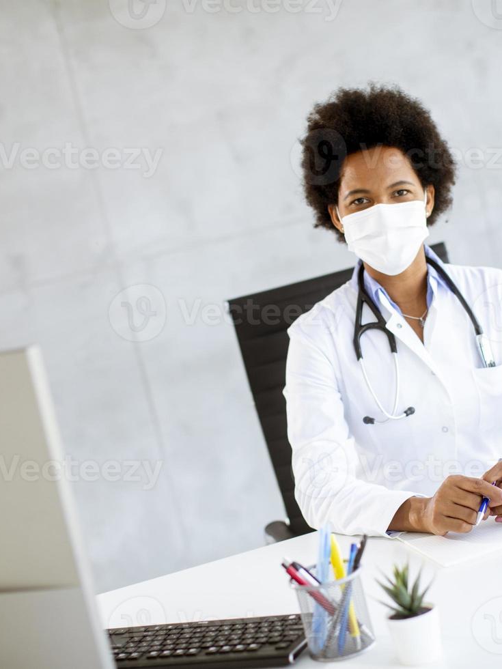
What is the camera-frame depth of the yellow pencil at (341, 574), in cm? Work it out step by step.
Edges: (351, 543), (353, 637)
Actual size across the view ≈ 12.6 cm
Apparent size = √((353 − 351)² + (637 − 543)²) = 94 px
Focal length ≈ 800 px
Distance = focal length × actual size ÷ apparent size = 800 × 12.6 ÷ 94 = 107.2 cm
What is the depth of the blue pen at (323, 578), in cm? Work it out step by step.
Edges: (326, 527), (320, 649)
Actual size across the view ≈ 16.4 cm
Apparent size = √((326 − 320)² + (649 − 527)²) = 122 px
Distance = focal length × actual size ÷ apparent size = 800 × 16.4 ÷ 122 = 107.5 cm
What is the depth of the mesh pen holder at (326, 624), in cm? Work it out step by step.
Edges: (328, 583), (344, 658)
Actual size across the view ≈ 10.4 cm
Apparent size = √((344 − 328)² + (658 − 583)²) = 77 px
Distance = focal length × actual size ÷ apparent size = 800 × 10.4 ÷ 77 = 108.1 cm
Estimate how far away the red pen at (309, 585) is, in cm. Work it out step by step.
Edges: (282, 562), (335, 610)
Actual size across the view ≈ 9.6 cm
Apparent size = √((335 − 282)² + (610 − 562)²) = 72 px
Distance = focal length × actual size ÷ apparent size = 800 × 9.6 ÷ 72 = 106.7 cm
